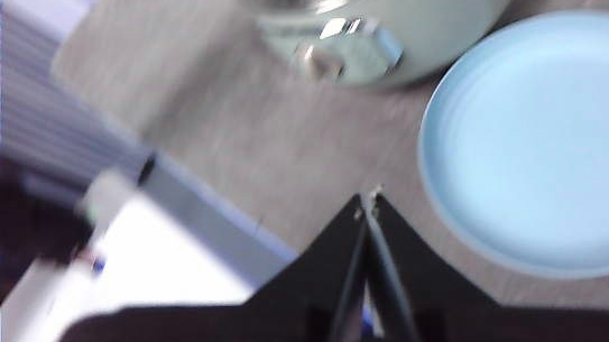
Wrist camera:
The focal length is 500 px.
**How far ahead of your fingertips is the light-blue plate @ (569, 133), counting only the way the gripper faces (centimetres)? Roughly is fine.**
22

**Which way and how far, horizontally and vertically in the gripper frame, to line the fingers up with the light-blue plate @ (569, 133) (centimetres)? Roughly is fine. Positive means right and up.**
15, -8

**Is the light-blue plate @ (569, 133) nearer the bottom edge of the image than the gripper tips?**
no

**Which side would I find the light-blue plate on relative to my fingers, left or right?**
right

